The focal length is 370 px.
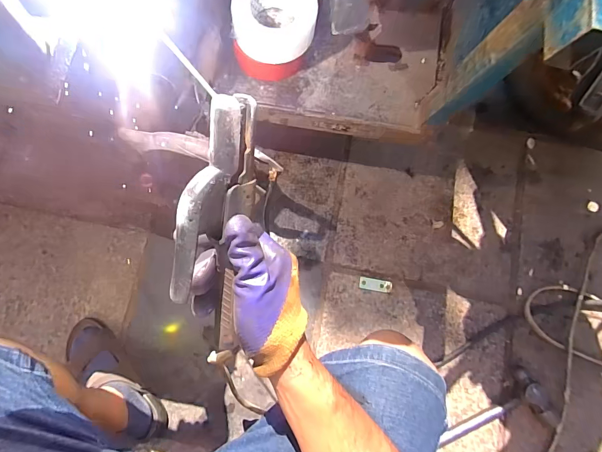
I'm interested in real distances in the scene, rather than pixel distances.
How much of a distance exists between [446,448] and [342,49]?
808 mm

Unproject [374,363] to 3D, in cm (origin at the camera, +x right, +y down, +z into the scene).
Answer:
(8.8, 16.7, 45.4)

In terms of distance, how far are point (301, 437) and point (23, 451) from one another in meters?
0.290

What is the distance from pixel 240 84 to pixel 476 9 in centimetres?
38.7

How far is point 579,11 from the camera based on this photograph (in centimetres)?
35.5

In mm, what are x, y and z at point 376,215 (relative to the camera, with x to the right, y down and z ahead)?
(174, -25, 885)

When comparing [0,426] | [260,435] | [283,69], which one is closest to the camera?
[0,426]

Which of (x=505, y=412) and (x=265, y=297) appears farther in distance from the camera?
(x=505, y=412)

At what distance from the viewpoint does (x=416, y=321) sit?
82.4cm

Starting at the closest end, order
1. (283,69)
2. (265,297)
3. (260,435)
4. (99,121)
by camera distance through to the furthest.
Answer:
(265,297) → (260,435) → (283,69) → (99,121)

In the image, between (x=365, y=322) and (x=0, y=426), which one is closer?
(x=0, y=426)

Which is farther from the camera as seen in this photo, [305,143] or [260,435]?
[305,143]

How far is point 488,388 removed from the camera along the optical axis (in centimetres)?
80.1

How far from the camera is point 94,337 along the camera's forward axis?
779mm

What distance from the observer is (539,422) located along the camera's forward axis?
2.589ft

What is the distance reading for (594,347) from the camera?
0.846 m

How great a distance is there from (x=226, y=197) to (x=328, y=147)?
2.194 ft

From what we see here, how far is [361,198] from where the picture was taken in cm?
88.8

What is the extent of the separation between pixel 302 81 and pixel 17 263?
2.443 ft

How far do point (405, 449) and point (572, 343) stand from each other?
60.9 cm

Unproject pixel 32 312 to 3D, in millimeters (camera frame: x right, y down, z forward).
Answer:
(-597, 193, 772)

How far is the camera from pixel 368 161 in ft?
3.038

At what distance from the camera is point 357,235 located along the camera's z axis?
86.5 centimetres
